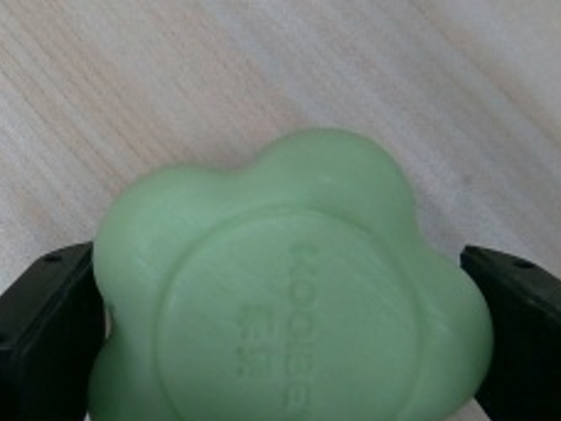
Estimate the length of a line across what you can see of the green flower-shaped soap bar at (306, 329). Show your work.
Real size ~ 5.2 cm
Endpoints: (114, 329), (490, 329)
Size in the image = 490 - 114 = 376 px
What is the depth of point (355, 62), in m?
0.112
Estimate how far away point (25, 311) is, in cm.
7.0
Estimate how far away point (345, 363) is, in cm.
6.7
